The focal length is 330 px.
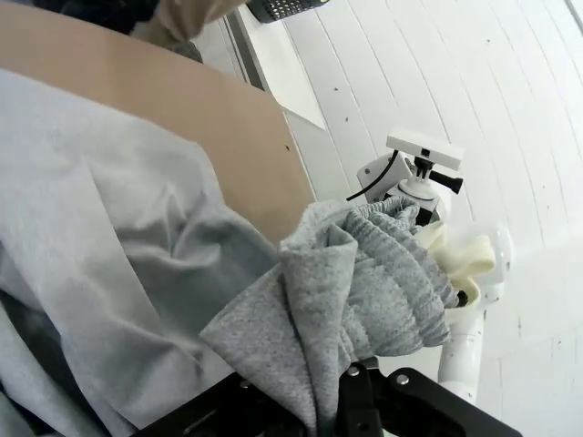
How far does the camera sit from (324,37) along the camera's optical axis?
5.057ft

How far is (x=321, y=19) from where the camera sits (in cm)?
151.9

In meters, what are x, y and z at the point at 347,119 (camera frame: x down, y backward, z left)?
(-0.530, -1.624, -0.297)

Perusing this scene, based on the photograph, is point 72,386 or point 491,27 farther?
point 491,27

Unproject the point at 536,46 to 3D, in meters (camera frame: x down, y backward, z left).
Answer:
(-0.982, -1.266, -1.380)

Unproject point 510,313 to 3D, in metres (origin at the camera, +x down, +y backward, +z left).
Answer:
(0.558, -1.647, -1.352)

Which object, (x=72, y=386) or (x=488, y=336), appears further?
(x=488, y=336)

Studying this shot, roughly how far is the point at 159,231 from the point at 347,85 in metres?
1.546

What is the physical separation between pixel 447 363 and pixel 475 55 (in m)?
1.526

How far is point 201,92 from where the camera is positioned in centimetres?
43.2

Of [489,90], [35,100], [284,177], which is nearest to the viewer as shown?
[35,100]

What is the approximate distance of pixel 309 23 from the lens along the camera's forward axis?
153.8 cm

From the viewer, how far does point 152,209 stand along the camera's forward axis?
10.78 inches

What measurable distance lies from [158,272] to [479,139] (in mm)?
1739

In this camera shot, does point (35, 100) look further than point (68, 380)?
Yes

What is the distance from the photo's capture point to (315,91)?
5.314 feet

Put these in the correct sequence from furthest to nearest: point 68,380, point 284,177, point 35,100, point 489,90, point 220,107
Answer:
point 489,90
point 284,177
point 220,107
point 35,100
point 68,380

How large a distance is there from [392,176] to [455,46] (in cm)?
156.7

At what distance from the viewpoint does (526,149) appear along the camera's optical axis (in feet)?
4.737

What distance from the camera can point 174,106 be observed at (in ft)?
1.188

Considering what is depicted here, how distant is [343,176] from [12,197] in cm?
162.0

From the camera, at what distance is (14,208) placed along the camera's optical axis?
0.156m

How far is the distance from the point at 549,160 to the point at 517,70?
531 mm
